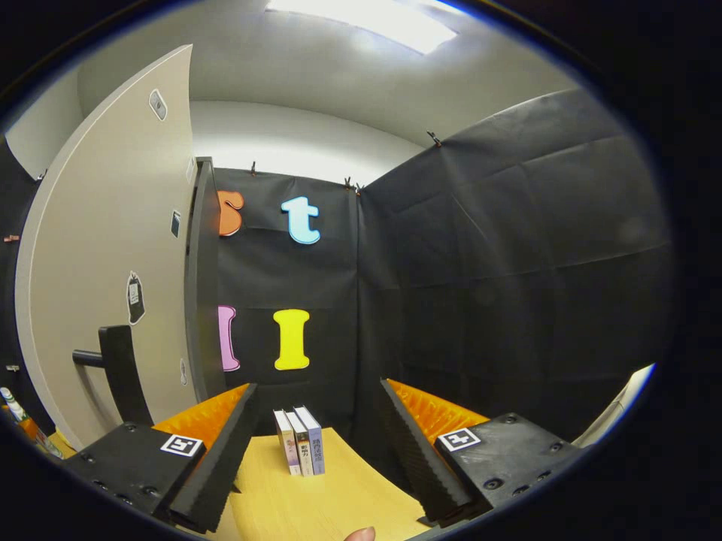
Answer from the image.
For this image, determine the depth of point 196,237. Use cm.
36.7cm.
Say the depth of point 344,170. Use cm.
148.7cm.
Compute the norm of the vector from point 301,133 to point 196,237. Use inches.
57.7in.
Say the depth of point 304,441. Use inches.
17.9in.
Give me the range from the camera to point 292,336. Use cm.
103.2cm.
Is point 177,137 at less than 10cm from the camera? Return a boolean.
False
